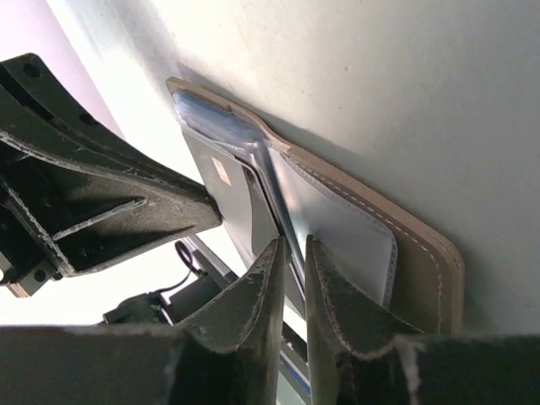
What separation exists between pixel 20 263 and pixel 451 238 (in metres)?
0.20

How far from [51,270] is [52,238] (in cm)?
2.1

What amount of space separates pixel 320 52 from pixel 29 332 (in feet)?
0.26

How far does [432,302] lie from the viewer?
9.6 centimetres

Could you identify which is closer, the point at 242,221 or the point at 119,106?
the point at 242,221

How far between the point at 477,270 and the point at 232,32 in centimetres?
9.5

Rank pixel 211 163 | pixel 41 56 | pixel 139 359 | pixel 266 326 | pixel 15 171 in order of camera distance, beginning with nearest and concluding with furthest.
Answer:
pixel 139 359
pixel 266 326
pixel 211 163
pixel 15 171
pixel 41 56

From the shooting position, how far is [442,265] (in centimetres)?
8.6

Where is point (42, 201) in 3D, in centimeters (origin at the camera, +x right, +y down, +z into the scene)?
(-10.4, -0.1, 20.1)

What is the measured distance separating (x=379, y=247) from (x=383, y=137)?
31 millimetres

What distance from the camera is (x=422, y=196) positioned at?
8.6 cm

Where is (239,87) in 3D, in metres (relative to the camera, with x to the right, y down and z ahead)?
(-0.010, -0.039, 0.146)

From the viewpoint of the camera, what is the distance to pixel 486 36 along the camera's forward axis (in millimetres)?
55

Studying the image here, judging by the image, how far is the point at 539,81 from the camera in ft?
0.17

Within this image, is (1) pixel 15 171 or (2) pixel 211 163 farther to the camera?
(1) pixel 15 171

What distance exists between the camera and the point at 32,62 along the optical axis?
206 millimetres

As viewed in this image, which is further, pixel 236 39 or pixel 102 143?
pixel 102 143

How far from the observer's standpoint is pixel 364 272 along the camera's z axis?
0.12 meters

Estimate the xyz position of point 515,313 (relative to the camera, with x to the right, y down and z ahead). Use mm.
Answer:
(47, 21, 78)

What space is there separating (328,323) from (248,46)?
0.08m

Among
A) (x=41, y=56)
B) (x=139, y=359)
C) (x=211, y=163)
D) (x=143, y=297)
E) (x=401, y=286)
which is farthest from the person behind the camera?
(x=41, y=56)

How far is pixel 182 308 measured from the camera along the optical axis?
535mm

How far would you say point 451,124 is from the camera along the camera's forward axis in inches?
2.71
